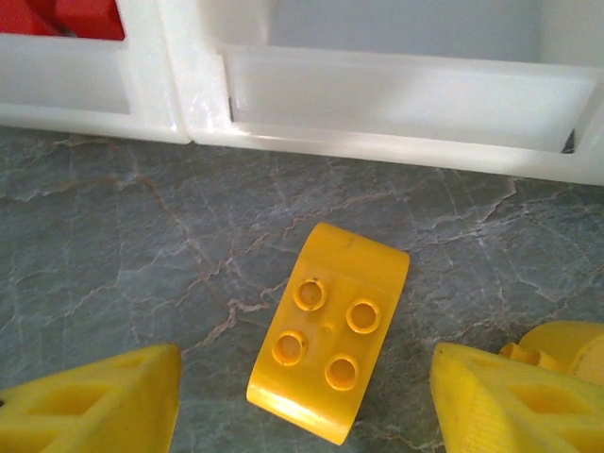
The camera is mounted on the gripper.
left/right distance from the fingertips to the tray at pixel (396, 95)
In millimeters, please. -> right: 23
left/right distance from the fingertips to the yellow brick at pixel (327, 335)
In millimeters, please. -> right: 6
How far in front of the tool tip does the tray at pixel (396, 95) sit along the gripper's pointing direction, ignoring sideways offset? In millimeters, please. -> 30
